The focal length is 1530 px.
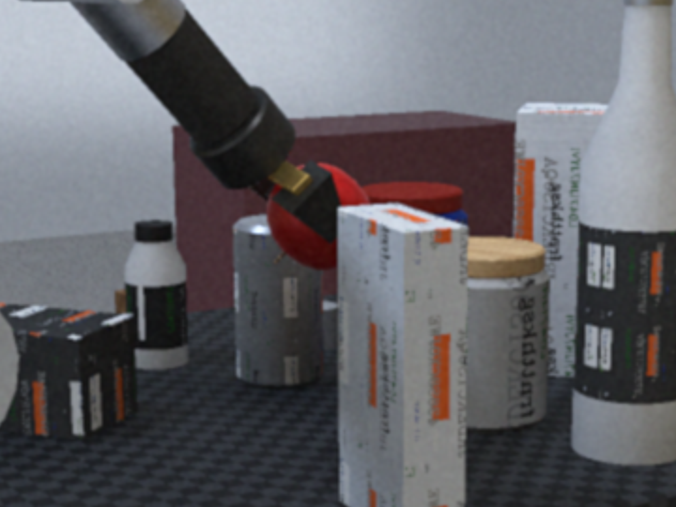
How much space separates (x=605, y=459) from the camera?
0.966 meters

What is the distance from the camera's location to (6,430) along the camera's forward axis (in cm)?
104.1

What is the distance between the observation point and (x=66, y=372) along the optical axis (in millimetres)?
1014

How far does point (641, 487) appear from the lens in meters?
0.918

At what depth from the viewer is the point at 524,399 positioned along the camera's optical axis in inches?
40.35

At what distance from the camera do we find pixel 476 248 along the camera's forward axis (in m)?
1.035

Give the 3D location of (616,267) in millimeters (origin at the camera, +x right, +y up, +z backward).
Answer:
(172, -9, -942)

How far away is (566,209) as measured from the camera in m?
1.147

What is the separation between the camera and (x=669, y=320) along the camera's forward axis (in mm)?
946

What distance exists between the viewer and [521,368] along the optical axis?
40.13 inches
